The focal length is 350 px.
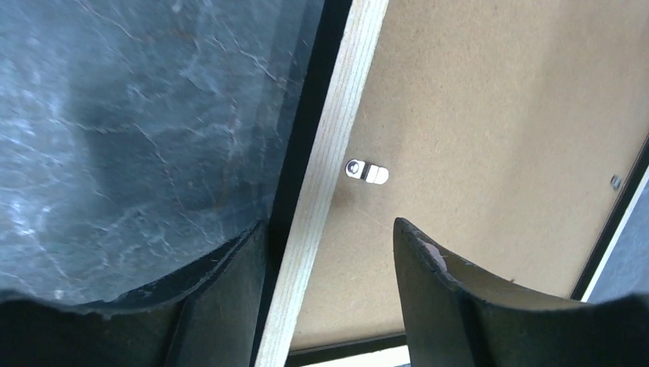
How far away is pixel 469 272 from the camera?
87mm

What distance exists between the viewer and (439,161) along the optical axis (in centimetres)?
18.8

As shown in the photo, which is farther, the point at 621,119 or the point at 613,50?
the point at 621,119

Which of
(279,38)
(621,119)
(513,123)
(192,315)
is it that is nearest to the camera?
(192,315)

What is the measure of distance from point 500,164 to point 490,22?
3.36 inches

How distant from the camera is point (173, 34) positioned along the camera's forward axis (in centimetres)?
11.4

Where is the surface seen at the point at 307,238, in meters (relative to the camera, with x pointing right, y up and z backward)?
(-0.007, -0.024, -0.153)

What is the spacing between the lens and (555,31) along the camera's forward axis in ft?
0.650

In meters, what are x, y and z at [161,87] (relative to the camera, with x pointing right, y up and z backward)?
(-0.055, 0.032, -0.118)

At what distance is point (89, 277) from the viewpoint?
126 mm

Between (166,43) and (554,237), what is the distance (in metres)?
0.304

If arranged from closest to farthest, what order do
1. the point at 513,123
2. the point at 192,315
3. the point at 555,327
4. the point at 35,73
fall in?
1. the point at 555,327
2. the point at 192,315
3. the point at 35,73
4. the point at 513,123

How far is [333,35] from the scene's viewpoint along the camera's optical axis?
0.430 ft

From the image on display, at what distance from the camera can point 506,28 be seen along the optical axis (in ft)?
0.588

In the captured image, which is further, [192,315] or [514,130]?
[514,130]

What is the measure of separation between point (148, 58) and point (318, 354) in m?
0.164

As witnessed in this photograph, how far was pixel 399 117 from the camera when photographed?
166 mm

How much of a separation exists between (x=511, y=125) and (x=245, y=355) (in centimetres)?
19.2

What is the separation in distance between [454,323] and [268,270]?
9.6cm

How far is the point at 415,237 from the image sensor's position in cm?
11.7

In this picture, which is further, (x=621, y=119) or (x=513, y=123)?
(x=621, y=119)

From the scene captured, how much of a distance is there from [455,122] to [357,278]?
0.326 ft

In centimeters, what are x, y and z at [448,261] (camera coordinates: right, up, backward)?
(3.4, -2.2, -9.5)
